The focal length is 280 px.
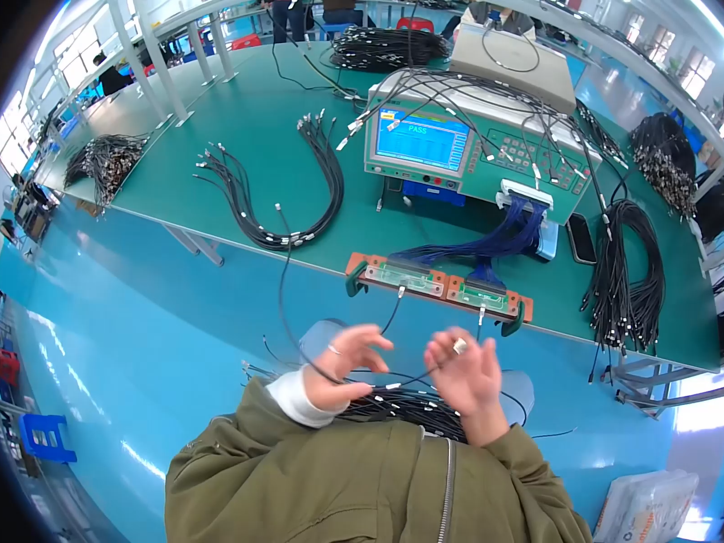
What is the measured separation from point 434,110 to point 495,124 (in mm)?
104

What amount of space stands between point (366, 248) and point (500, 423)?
1.263 ft

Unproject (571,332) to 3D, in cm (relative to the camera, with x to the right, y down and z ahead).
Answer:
(42.9, 12.5, 44.4)

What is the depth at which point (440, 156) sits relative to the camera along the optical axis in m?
0.45

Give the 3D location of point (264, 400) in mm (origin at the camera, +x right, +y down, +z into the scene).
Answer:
(-127, 159, 306)

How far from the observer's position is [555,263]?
501 millimetres

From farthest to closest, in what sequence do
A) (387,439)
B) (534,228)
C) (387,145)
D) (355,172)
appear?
1. (355,172)
2. (387,145)
3. (534,228)
4. (387,439)

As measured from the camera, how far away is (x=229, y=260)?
1.34 metres

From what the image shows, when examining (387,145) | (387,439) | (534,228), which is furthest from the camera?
(387,145)

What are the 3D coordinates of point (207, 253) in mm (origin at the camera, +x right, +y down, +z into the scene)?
(-816, -95, 1298)

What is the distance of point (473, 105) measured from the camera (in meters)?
0.36

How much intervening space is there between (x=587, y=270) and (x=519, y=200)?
0.970ft

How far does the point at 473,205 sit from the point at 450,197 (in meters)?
0.06

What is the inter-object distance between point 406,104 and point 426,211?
0.24 m

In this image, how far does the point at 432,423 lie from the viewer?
451 mm

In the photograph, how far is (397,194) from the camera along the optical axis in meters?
0.59

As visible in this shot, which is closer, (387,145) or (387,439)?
(387,439)

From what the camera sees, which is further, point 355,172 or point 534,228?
point 355,172

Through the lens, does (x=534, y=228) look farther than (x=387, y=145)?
No

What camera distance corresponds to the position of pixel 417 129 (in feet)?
1.39

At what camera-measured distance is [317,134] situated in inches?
27.42

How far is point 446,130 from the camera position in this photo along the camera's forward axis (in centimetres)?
40.8

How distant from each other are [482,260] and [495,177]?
164 mm
